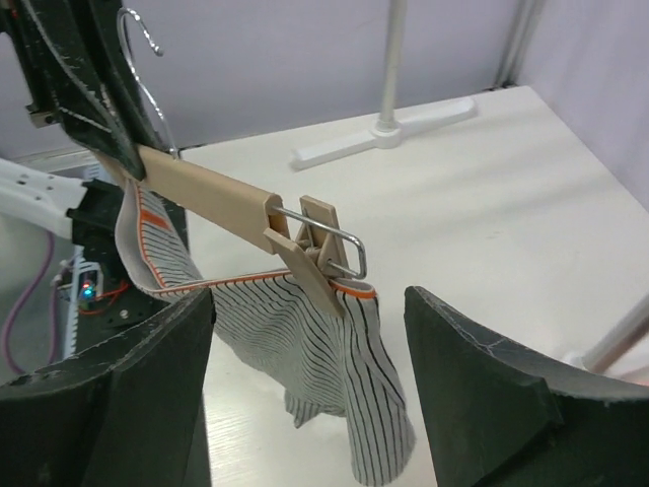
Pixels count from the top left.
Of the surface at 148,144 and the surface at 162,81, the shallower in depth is the surface at 148,144.
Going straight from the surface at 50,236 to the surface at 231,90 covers 16 inches.
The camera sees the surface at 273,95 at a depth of 33 inches.
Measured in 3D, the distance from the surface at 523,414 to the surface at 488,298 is 22 inches.
